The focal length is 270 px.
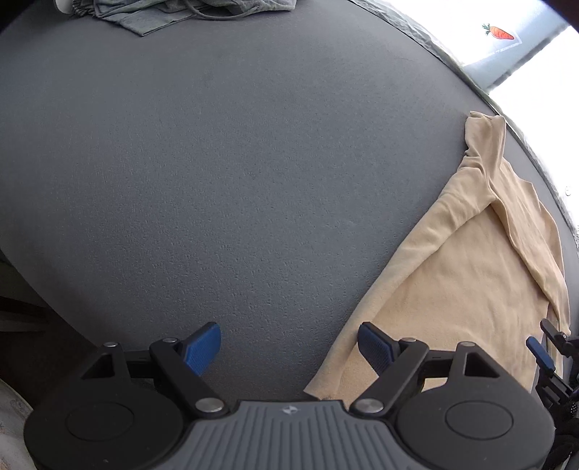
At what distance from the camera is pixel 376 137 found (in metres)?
0.267

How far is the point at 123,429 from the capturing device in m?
0.045

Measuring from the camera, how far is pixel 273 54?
26.1cm

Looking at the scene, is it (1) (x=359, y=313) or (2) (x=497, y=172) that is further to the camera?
(2) (x=497, y=172)

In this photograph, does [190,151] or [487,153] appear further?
[487,153]

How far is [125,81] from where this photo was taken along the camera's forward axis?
0.657ft

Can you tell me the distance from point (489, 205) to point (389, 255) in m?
0.211

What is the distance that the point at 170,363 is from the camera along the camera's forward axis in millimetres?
80

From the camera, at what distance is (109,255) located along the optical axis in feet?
0.549

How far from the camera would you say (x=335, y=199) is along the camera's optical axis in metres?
0.230

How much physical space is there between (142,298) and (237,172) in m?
0.124

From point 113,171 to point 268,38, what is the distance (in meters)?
0.271

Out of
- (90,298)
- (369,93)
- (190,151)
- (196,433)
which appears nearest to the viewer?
(196,433)

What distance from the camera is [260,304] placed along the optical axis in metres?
0.191

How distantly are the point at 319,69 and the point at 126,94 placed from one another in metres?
0.232

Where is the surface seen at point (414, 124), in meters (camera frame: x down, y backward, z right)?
(-0.186, -0.296, 0.167)

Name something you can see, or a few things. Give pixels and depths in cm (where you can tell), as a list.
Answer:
- beige long-sleeved shirt [470, 289]: 25.1 cm
- crumpled grey garment [203, 11]
- grey table [216, 180]: 20.4 cm

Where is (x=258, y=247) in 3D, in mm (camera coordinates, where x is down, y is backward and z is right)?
(-12, -200, -23)
